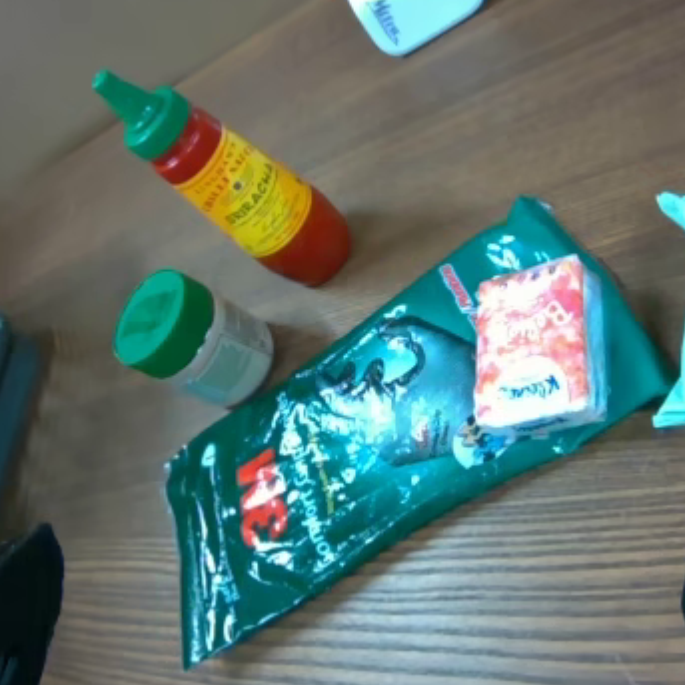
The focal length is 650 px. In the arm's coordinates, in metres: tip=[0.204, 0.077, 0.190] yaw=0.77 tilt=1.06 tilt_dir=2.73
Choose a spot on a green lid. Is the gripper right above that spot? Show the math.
Green lid: pixel (168, 316)
Spot straight below the gripper: (670, 644)
Gap right in the image ~ -0.228 m
Gap up in the image ~ 0.175 m
Image right, in the arm's axes = (cos(yaw), sin(yaw)) = (cos(0.77), sin(0.77)) = (0.718, 0.696)
Image up, in the arm's axes = (-sin(yaw), cos(yaw)) = (-0.696, 0.718)
Move = gap right * image right + gap up * image up = -0.228 * (0.718, 0.696) + 0.175 * (-0.696, 0.718) = (-0.286, -0.033) m
New position = tip + move = (0.204, 0.077) + (-0.286, -0.033) = (-0.082, 0.044) m
Length of the move = sqrt((-0.286)**2 + (-0.033)**2) = 0.288 m
Lined up (within 0.02 m)? 0.288 >= 0.02, so no
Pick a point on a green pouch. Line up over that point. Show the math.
Green pouch: pixel (350, 456)
Spot straight below the gripper: (670, 644)
Gap right in the image ~ -0.142 m
Gap up in the image ~ 0.095 m
Image right, in the arm's axes = (cos(yaw), sin(yaw)) = (cos(0.77), sin(0.77)) = (0.718, 0.696)
Image up, in the arm's axes = (-sin(yaw), cos(yaw)) = (-0.696, 0.718)
Move = gap right * image right + gap up * image up = -0.142 * (0.718, 0.696) + 0.095 * (-0.696, 0.718) = (-0.168, -0.031) m
New position = tip + move = (0.204, 0.077) + (-0.168, -0.031) = (0.036, 0.046) m
Length of the move = sqrt((-0.168)**2 + (-0.031)**2) = 0.171 m
Already lined up (within 0.02 m)? 0.171 >= 0.02, so no
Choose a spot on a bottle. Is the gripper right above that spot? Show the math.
Bottle: pixel (280, 218)
Spot straight below the gripper: (670, 644)
Gap right in the image ~ -0.163 m
Gap up in the image ~ 0.232 m
Image right, in the arm's axes = (cos(yaw), sin(yaw)) = (cos(0.77), sin(0.77)) = (0.718, 0.696)
Image up, in the arm's axes = (-sin(yaw), cos(yaw)) = (-0.696, 0.718)
Move = gap right * image right + gap up * image up = -0.163 * (0.718, 0.696) + 0.232 * (-0.696, 0.718) = (-0.279, 0.053) m
New position = tip + move = (0.204, 0.077) + (-0.279, 0.053) = (-0.075, 0.130) m
Length of the move = sqrt((-0.279)**2 + 0.053**2) = 0.284 m
Lined up (within 0.02 m)? 0.284 >= 0.02, so no
